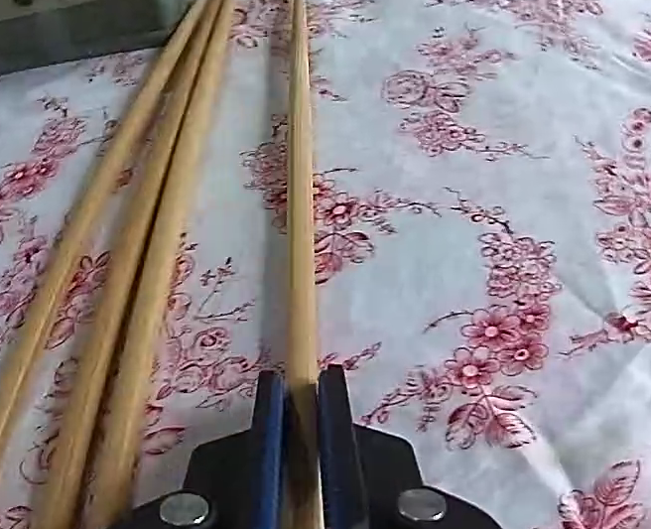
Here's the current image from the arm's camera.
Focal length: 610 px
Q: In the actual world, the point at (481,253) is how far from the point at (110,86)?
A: ~14.2 centimeters
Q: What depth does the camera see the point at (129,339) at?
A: ~13.8 centimeters
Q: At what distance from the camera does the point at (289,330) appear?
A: ~14.1 centimeters
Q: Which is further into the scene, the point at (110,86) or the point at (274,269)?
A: the point at (110,86)
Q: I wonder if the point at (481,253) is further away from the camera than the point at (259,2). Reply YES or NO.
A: NO
